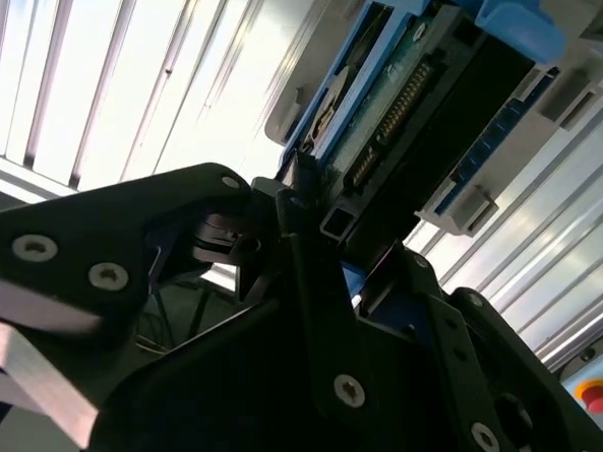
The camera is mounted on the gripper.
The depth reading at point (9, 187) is 37 cm.
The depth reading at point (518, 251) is 39 cm.
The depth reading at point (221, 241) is 11 cm.
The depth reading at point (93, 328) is 6 cm.
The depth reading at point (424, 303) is 10 cm.
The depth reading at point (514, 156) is 33 cm.
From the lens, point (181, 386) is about 6 cm away.
